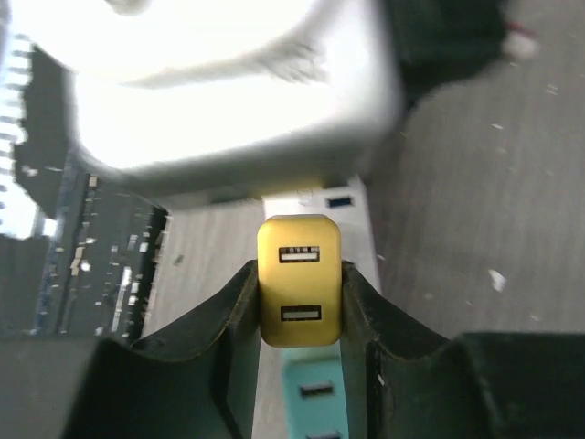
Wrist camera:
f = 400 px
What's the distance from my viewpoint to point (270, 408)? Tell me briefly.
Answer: Somewhere near 228 millimetres.
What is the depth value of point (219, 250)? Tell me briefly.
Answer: Somewhere near 237 millimetres.
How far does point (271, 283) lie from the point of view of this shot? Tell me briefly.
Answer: Somewhere near 121 millimetres.
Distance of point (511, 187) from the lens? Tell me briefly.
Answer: Roughly 207 millimetres.
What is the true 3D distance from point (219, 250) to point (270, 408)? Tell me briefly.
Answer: Roughly 97 millimetres in a straight line.
